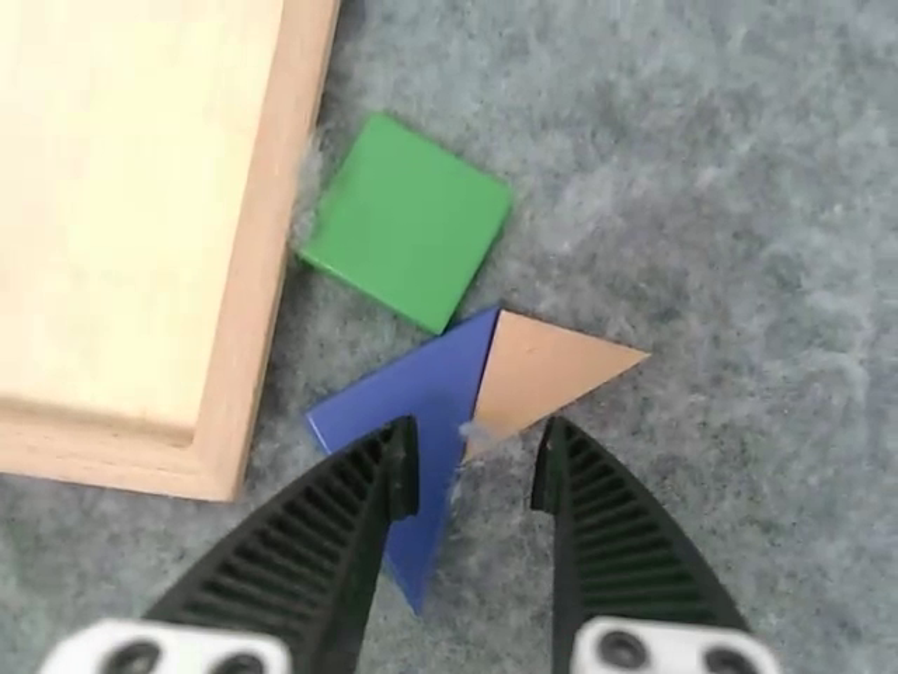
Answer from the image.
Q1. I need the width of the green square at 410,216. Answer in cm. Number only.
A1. 3.6

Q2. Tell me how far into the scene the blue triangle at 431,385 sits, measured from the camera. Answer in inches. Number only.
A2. 5.3

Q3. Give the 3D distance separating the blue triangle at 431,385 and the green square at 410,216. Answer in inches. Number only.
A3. 1.4

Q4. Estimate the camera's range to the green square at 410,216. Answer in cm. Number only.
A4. 13.7

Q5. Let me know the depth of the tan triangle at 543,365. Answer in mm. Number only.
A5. 139

